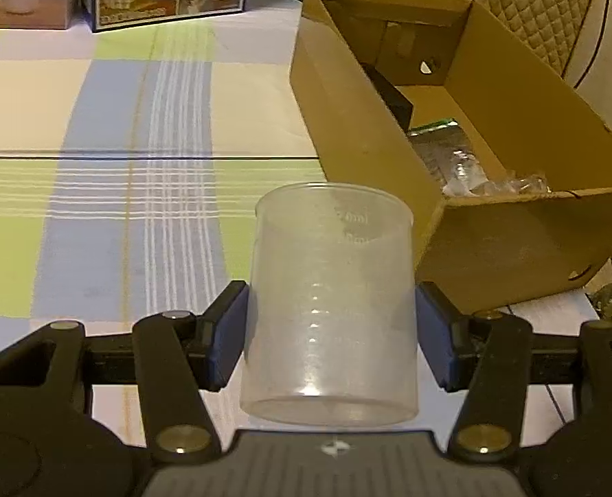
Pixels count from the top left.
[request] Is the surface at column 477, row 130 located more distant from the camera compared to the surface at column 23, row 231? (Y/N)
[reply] Y
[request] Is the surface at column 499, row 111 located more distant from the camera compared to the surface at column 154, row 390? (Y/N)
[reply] Y
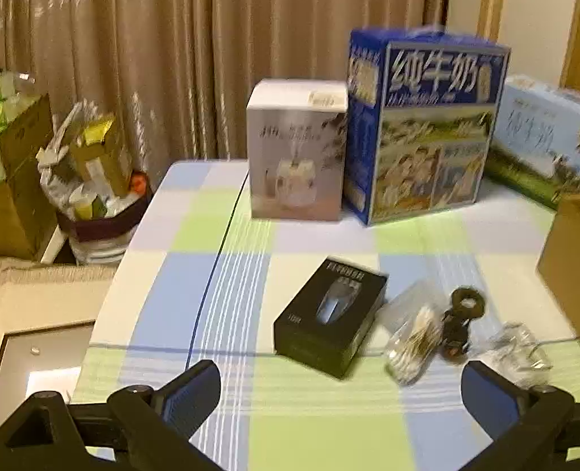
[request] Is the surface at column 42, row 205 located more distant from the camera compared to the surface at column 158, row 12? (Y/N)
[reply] N
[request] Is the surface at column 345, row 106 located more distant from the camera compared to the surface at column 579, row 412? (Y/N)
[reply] Y
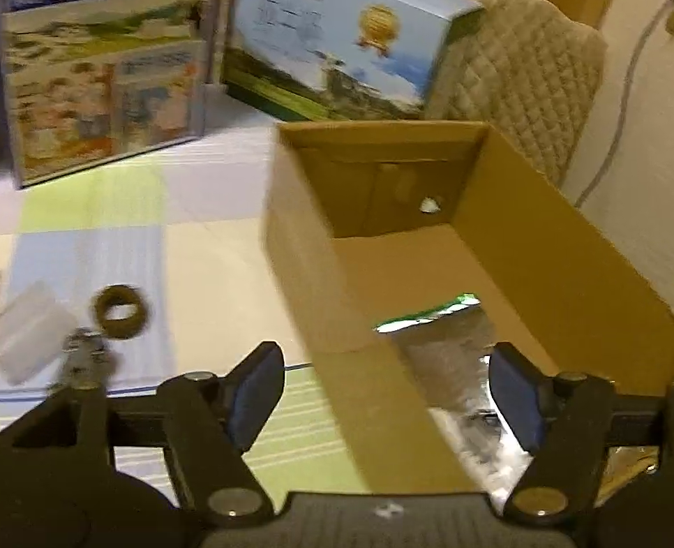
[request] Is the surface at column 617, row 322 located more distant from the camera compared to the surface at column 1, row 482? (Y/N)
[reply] Y
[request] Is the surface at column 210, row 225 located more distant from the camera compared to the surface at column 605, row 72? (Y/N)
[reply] N
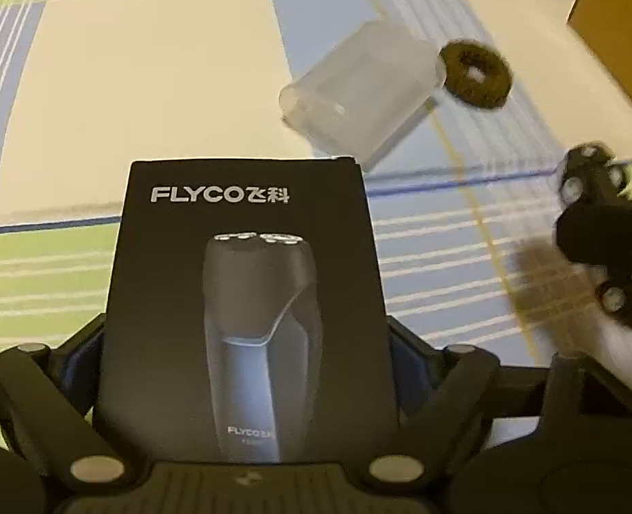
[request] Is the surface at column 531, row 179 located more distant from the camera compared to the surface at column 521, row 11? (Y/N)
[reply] N
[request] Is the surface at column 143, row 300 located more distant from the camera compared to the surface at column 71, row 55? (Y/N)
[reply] N
